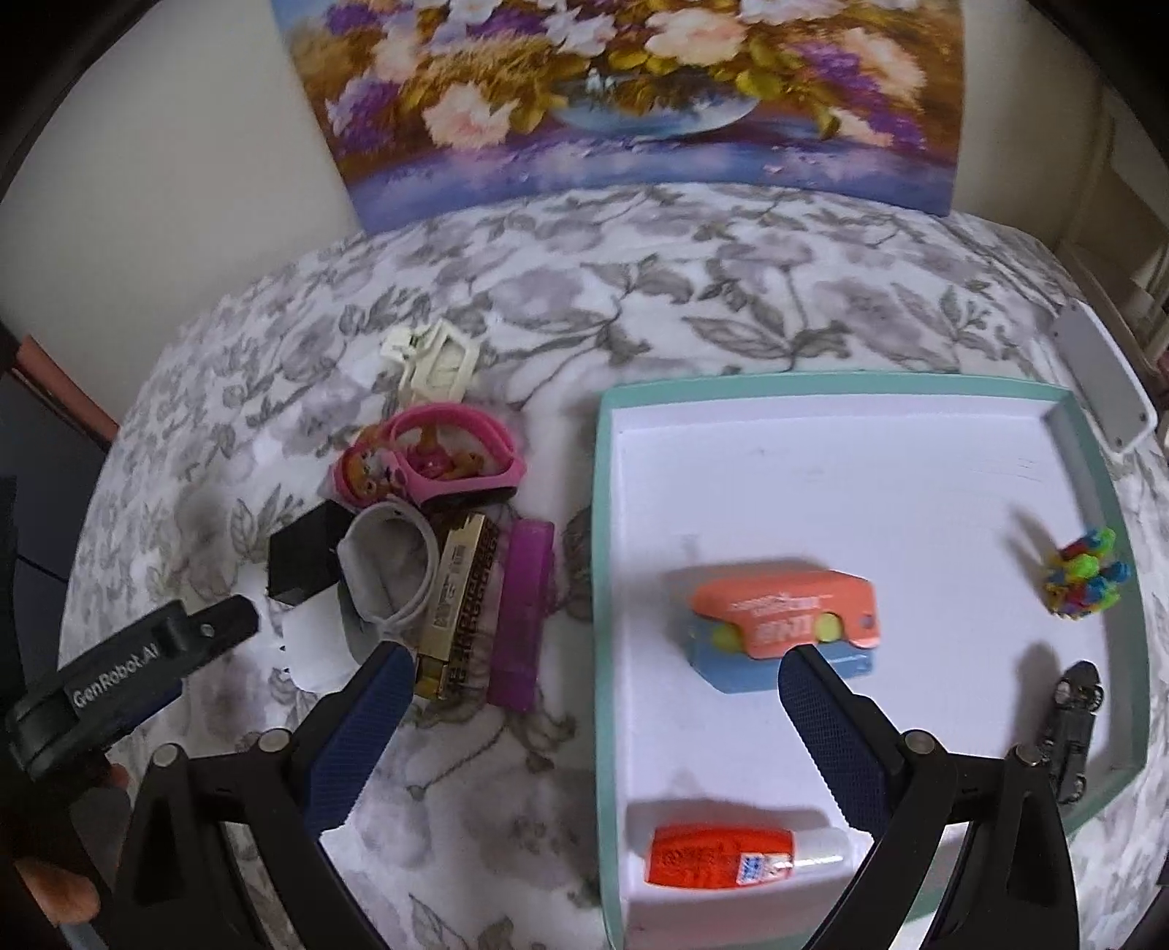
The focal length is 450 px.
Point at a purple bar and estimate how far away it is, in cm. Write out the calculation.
Position in the image: (530, 546)
Edges: (499, 611), (545, 618)
Size in pixels = sqrt((545 - 499)**2 + (618 - 611)**2) = 47 px
True size ~ 1.9 cm
Distance = focal length * true size / size in pixels = 450 * 1.9 / 47 = 18.2 cm
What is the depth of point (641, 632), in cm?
17.5
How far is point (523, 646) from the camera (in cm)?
17.5
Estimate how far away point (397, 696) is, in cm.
9.3
